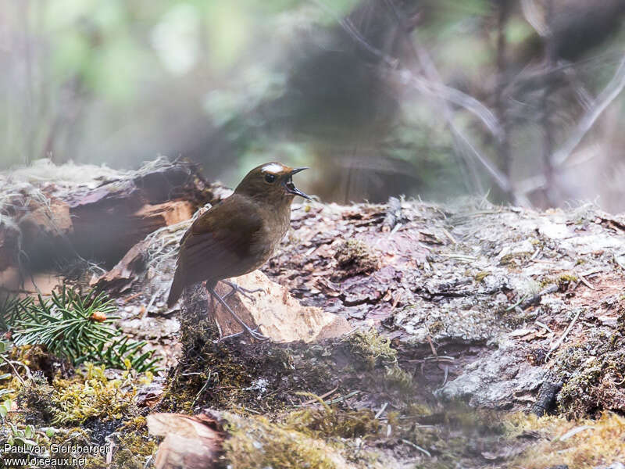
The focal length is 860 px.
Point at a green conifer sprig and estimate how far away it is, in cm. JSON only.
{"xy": [78, 330], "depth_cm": 64.2}
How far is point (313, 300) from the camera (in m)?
0.615
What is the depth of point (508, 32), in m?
0.848
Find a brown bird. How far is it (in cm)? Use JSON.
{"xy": [237, 234], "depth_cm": 58.8}
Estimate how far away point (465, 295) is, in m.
0.622
